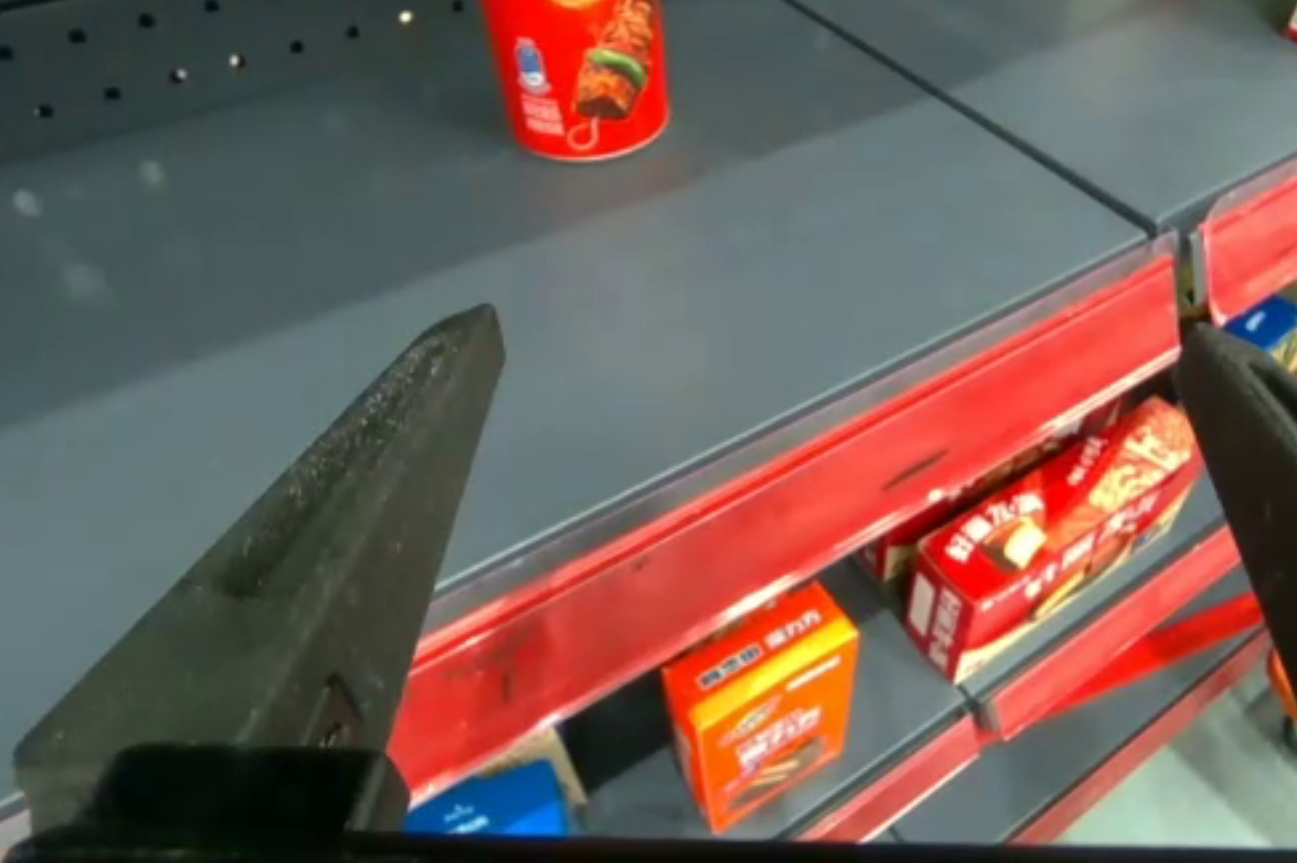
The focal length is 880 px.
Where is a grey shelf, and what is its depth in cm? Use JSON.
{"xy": [797, 251], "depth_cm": 31.6}
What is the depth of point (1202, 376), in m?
0.120
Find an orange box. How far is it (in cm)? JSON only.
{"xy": [768, 701], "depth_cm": 48.3}
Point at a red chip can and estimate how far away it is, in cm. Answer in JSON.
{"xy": [565, 25], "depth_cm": 31.1}
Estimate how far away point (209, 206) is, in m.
0.338
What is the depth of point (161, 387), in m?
0.273
